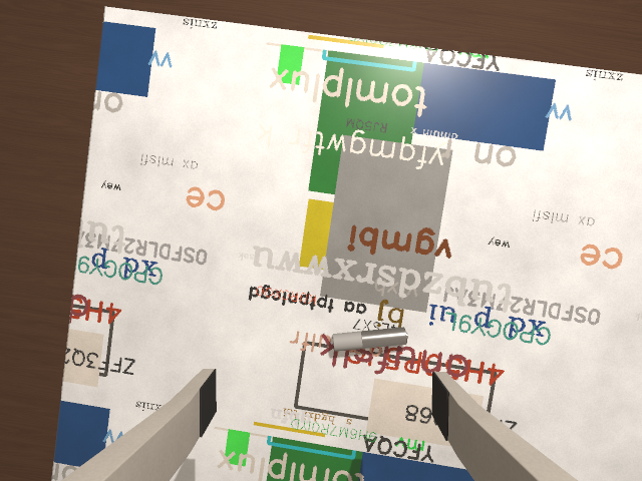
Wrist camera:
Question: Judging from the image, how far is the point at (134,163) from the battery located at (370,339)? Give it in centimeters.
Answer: 18.2 centimeters

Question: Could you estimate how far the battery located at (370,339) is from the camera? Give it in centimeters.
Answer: 23.1 centimeters

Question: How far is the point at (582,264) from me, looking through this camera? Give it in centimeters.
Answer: 23.3 centimeters

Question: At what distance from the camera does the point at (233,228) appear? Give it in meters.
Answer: 0.242 meters

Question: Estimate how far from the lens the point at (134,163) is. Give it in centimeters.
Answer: 24.3 centimeters

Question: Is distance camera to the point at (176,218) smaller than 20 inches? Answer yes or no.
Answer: Yes

